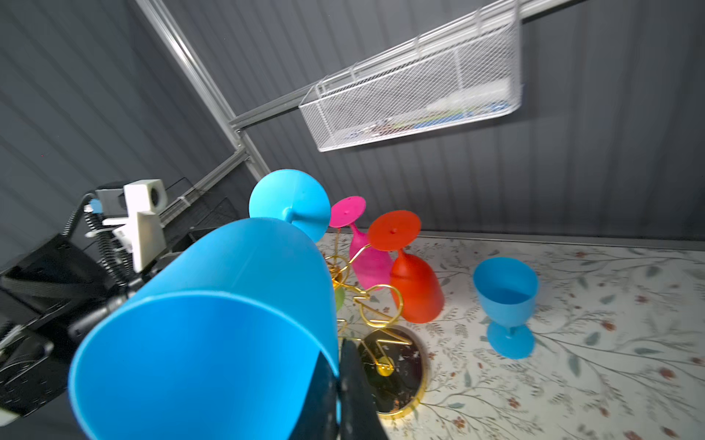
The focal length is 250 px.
Question: What depth would a depth sensor at the camera report for the surface at (572, 199)?
Answer: 51.5 centimetres

Question: Can you measure the surface at (91, 142) to the surface at (153, 285)?
Answer: 79.1 centimetres

Question: Can you see whether the surface at (606, 247) or the surface at (524, 318) is farther from the camera?
Answer: the surface at (606, 247)

Question: What's the camera depth reading for the surface at (124, 387)?
Answer: 8.4 centimetres

Question: How much farther into the scene does the surface at (546, 84) lie than the surface at (153, 285)?
Answer: 34.7 centimetres

